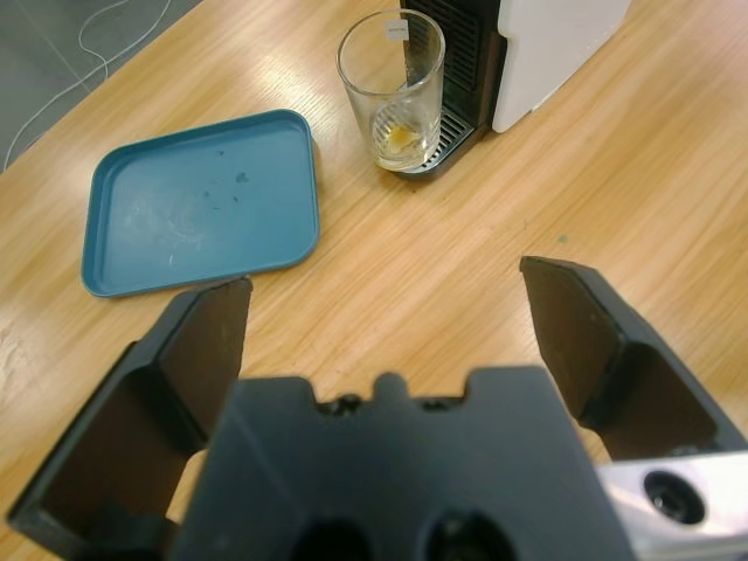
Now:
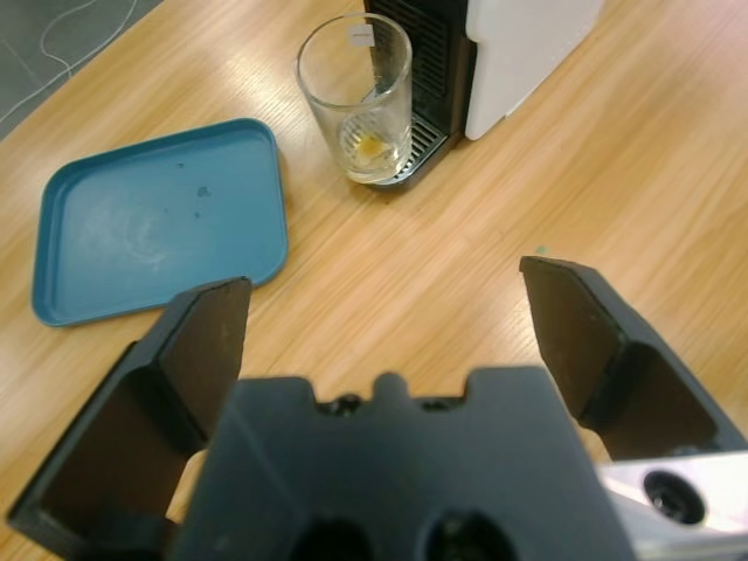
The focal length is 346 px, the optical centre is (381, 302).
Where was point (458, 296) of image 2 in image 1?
[480, 281]
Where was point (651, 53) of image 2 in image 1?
[678, 52]
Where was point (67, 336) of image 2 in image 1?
[113, 306]
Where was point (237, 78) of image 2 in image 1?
[275, 72]
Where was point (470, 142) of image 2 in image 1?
[496, 134]
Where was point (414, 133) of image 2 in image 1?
[442, 125]
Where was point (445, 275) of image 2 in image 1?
[468, 260]
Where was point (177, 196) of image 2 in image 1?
[217, 182]
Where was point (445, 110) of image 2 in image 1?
[474, 103]
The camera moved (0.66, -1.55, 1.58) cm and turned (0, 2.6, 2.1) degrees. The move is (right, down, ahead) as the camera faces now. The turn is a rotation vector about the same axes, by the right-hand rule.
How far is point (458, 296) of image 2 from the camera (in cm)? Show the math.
Match in image 1: (480, 281)
Lens distortion: small
Corrected for the turn = (480, 281) rotated by (0, -2.6, -2.1) degrees = (462, 278)
Shift in y = 278 - 296 = -18 px
Pixels from centre = 278 - 302 = -24 px
Depth = (focal length * move down - pixels from centre * move ahead) / shift = (346 * (-1.55) - (-24) * 1.58) / (-18) = (-536.3 - (-37.92)) / (-18) = -498.38 / (-18) = 27.7 cm
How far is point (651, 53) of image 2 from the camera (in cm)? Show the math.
Match in image 1: (678, 52)
Lens distortion: too large to triangulate
Depth ≈ 31.5 cm
